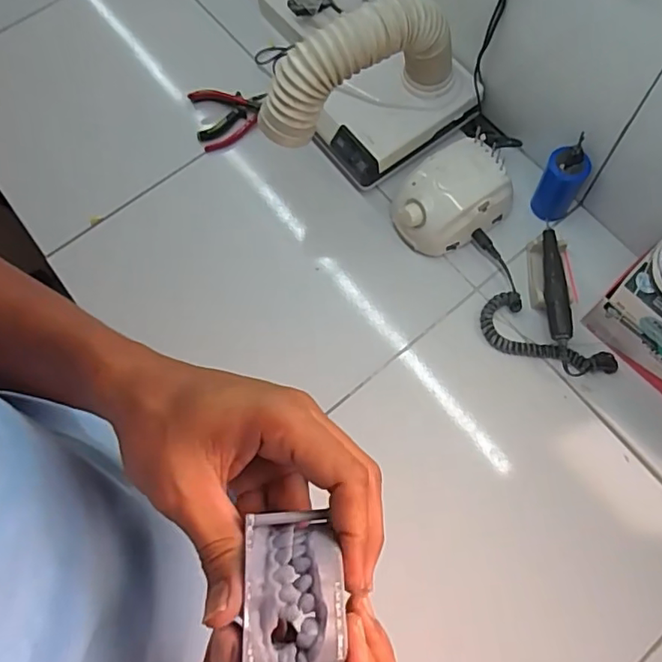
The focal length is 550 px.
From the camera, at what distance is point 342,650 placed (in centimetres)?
24.5

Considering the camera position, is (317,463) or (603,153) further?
(603,153)

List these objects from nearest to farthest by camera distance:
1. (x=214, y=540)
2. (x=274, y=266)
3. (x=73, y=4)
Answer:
(x=214, y=540) → (x=274, y=266) → (x=73, y=4)

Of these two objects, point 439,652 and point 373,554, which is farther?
point 439,652

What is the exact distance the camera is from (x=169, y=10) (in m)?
0.869

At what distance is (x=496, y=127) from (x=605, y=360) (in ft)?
1.099

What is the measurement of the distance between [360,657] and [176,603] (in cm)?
12.7

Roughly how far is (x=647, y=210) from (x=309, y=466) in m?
0.602

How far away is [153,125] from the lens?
93.7 centimetres

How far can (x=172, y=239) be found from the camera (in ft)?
2.551

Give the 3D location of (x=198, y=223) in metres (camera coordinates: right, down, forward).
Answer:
(-0.181, -0.152, 0.777)

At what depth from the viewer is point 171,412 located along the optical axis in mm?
280

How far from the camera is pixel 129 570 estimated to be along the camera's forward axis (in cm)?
31.9

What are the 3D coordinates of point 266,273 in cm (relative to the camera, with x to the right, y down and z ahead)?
(-9.0, -8.6, 80.1)

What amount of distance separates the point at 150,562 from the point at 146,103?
82.2cm

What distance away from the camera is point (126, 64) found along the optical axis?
921 mm

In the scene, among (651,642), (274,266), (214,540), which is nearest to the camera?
(214,540)

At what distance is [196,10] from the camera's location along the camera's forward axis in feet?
2.730

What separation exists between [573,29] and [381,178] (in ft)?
0.926

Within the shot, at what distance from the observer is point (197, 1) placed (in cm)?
82.2

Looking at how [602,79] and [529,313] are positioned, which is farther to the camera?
[529,313]

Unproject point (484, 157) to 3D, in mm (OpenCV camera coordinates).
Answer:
(188, -213, 637)

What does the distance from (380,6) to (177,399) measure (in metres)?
0.455
